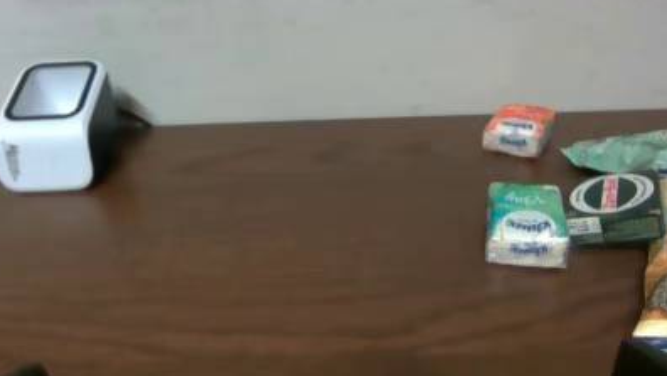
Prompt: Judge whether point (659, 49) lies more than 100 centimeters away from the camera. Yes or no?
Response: No.

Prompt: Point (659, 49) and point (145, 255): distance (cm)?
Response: 56 centimeters.

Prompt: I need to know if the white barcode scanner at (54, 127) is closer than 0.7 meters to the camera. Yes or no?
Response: Yes.

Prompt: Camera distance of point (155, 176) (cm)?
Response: 51 centimeters.

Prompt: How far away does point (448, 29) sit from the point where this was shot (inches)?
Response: 23 inches.

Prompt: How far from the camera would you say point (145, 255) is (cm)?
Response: 40 centimeters.

